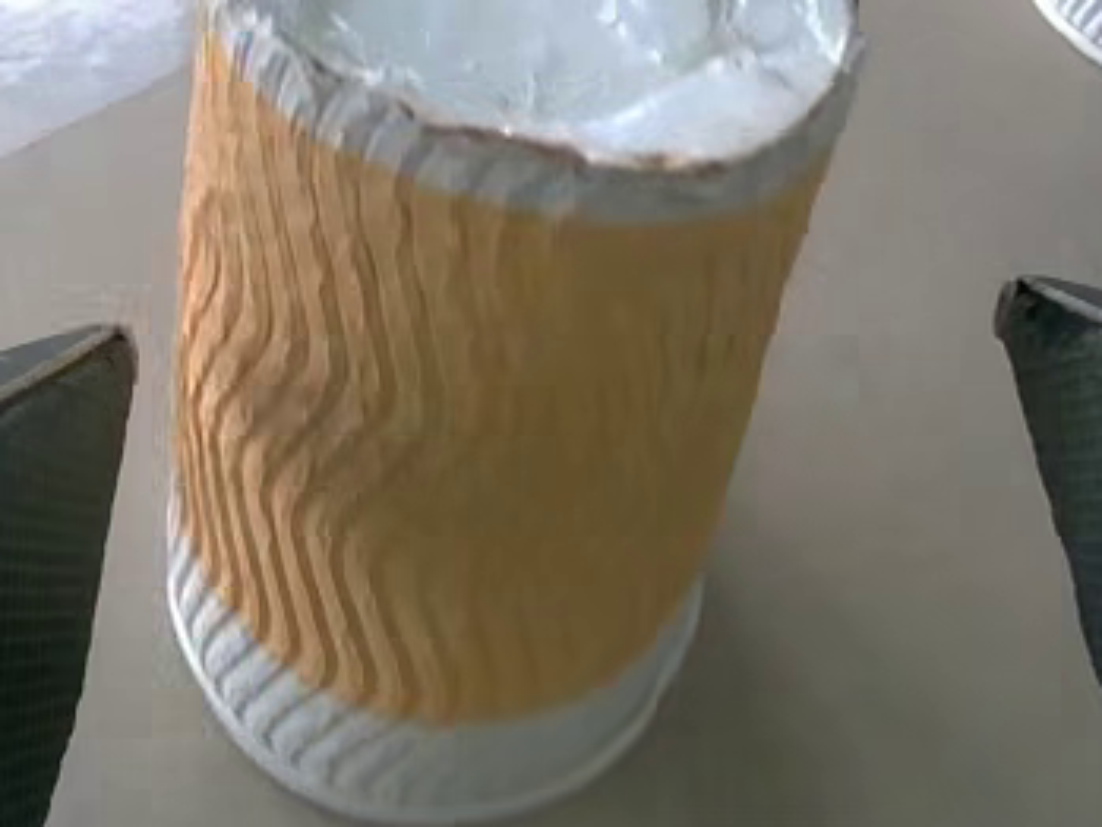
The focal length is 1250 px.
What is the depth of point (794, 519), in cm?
14.8
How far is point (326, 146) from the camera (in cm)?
9.1
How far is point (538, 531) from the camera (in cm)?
10.8
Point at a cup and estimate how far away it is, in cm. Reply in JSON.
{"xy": [487, 288], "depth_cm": 9.1}
